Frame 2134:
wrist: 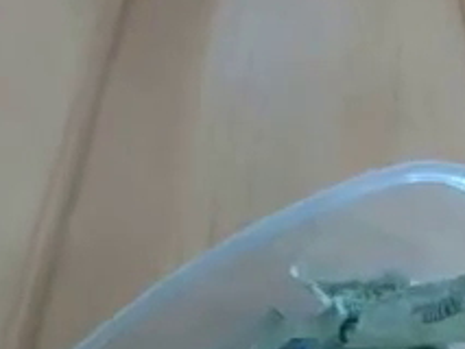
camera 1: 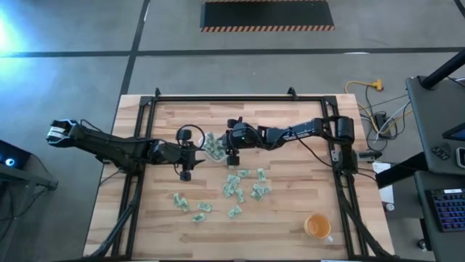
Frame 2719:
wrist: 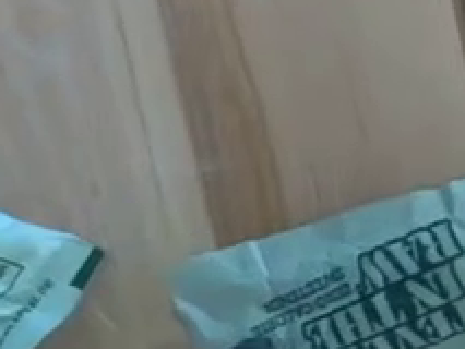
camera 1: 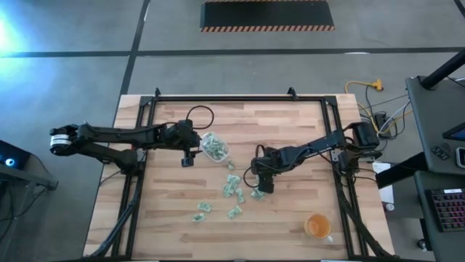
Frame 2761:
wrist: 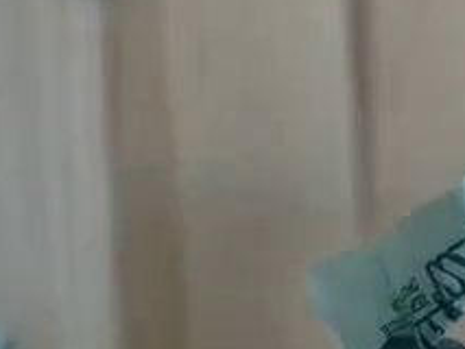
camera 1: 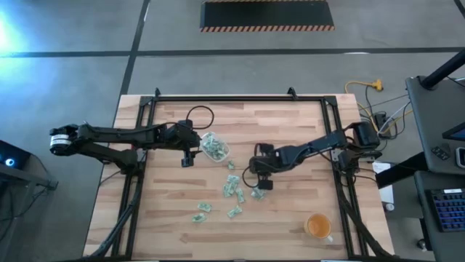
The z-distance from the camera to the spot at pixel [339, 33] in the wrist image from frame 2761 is 13.2 cm.
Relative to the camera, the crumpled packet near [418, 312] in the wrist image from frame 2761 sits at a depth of 10.3 cm.
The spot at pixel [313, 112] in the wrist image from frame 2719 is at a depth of 10.8 cm.
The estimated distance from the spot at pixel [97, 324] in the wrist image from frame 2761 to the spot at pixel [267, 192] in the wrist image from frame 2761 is 3.6 cm.
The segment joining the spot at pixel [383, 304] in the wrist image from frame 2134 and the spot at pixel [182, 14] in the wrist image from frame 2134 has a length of 16.2 cm.
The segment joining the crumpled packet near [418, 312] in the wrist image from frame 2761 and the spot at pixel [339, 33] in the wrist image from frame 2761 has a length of 5.5 cm.
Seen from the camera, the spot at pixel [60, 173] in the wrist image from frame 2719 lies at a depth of 11.3 cm.
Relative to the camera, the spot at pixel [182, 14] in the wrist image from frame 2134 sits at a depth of 29.5 cm.
